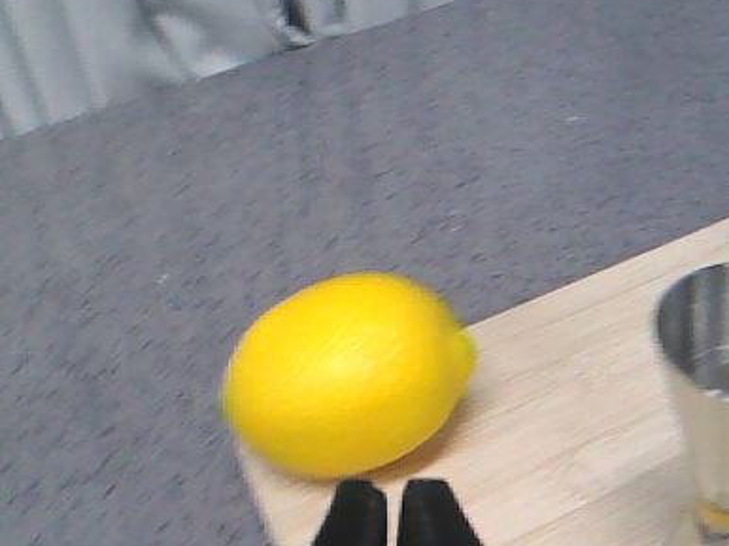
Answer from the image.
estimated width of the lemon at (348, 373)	0.08 m
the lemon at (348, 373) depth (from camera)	0.30 m
